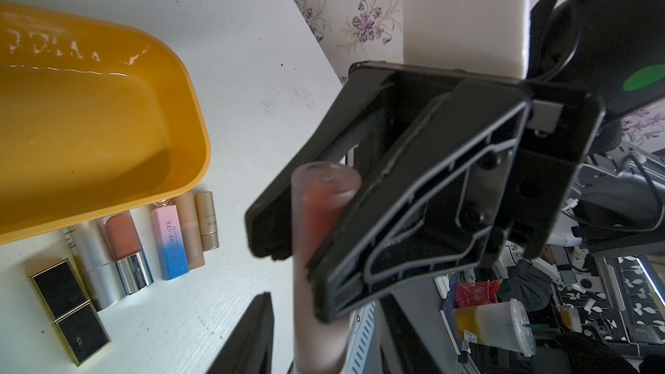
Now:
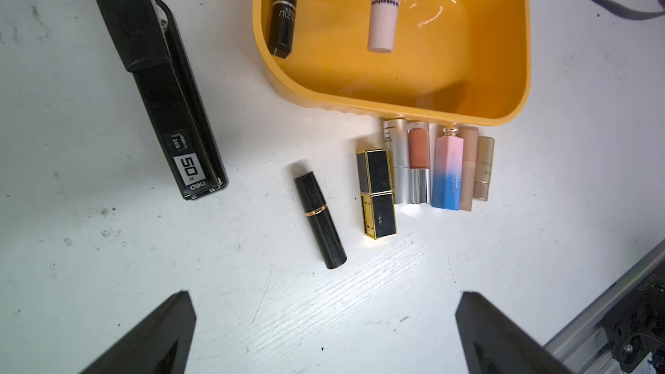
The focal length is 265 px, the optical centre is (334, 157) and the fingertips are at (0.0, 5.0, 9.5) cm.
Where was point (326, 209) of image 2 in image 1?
out of view
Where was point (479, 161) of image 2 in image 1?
[200, 217]
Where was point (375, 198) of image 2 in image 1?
[63, 322]
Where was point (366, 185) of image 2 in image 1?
[48, 312]
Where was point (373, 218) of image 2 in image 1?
[68, 344]
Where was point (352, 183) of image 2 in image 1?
[32, 315]
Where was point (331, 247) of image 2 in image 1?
out of view
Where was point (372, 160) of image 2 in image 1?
[44, 283]
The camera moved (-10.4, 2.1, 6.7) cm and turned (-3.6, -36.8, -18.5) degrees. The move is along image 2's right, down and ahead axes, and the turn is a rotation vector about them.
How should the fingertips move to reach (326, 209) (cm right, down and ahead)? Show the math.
Same point in image 1: out of view, so can't triangulate
Estimated depth ~ 22.6 cm
Right of the camera ~ -0.6 cm
Down from the camera ~ 4.2 cm
Offset = (right, down, depth) - fingertips = (-0.6, 4.2, 22.6) - (0.0, 5.0, 9.5) = (-0.6, -0.8, 13.1) cm
Between the fingers? no
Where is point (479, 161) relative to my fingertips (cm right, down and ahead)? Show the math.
Same point in image 1: (200, 217)
Lens distortion: small
Corrected for the turn = (200, 217) rotated by (3.6, 36.8, 18.5) degrees = (370, 180)
Disparity in x = 370 - 479 = -109 px
Pixels from centre = 370 - 334 = 36 px
Depth = (focal length * move right - pixels from centre * move ahead) / disparity = (265 * (-10.4) - 36 * 6.7) / (-109) = (-2756 - 241.2) / (-109) = -2997.2 / (-109) = 27.5 cm
Right of the camera = (x - centre x) * depth / focal length = (479 - 334) * 27.5 / 265 = 15.0 cm
Down from the camera = (y - centre y) * depth / focal length = (161 - 157) * 27.5 / 265 = 0.4 cm
Offset = (right, down, depth) - fingertips = (15.0, 0.4, 27.5) - (0.0, 5.0, 9.5) = (15.0, -4.6, 18.0) cm
Between the fingers? no
